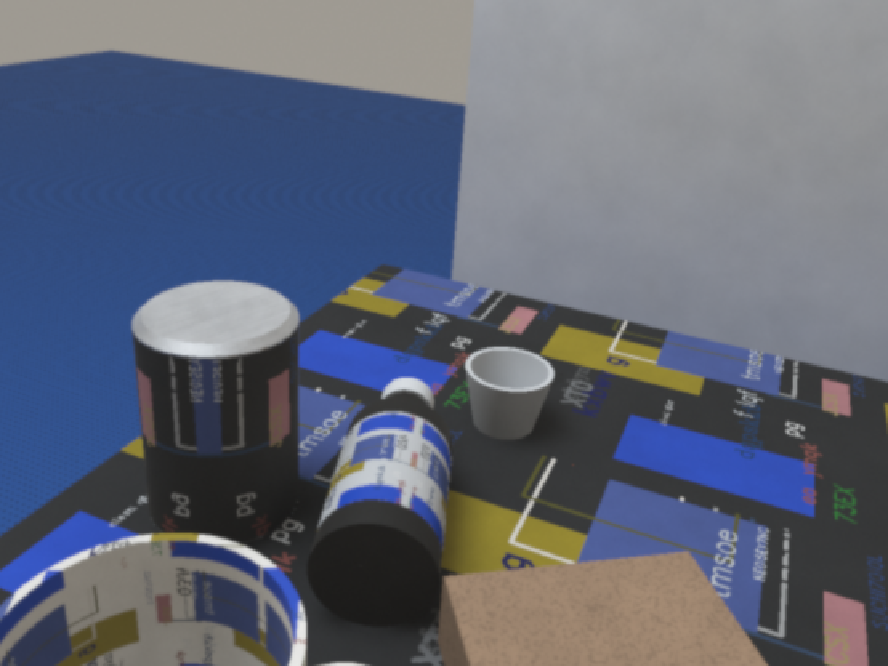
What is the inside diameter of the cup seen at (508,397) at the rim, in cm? 5 centimetres
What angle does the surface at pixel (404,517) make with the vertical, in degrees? 66°
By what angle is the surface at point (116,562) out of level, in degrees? 90°
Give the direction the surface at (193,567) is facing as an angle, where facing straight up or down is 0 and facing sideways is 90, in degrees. 90°
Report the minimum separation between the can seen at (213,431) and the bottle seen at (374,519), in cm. 2 centimetres
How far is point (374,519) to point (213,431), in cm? 8 centimetres
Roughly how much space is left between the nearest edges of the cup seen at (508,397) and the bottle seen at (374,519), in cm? 3 centimetres
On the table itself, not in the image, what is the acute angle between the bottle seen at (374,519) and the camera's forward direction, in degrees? 2°
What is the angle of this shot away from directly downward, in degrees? 63°
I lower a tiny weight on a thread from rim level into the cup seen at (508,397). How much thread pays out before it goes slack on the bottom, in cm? 4 centimetres
